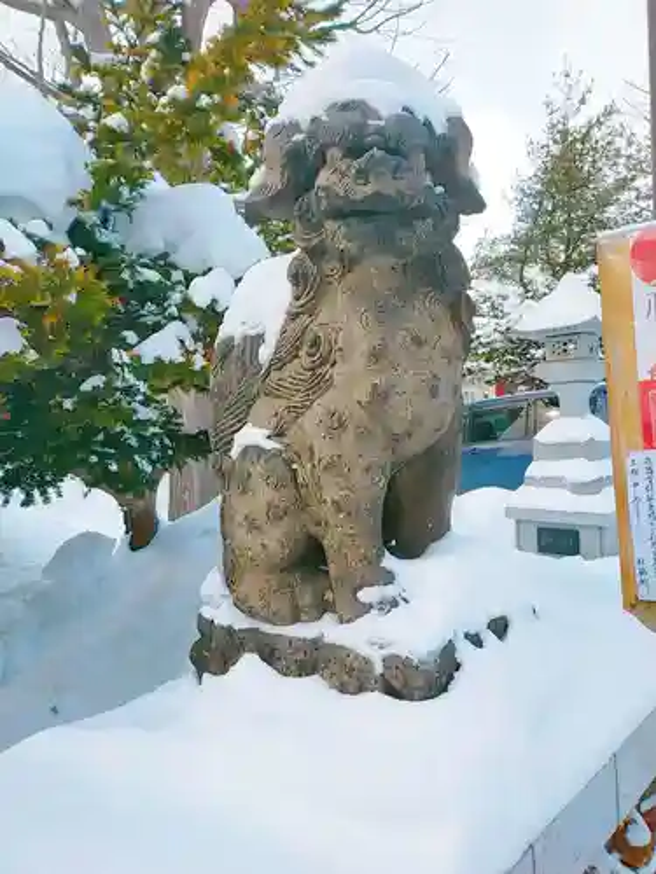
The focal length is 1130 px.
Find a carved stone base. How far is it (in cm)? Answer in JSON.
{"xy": [338, 661], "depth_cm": 244.6}
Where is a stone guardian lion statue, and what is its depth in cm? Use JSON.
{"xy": [348, 362], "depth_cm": 244.8}
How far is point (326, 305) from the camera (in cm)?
248.7
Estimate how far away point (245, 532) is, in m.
2.62
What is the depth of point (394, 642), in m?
2.40
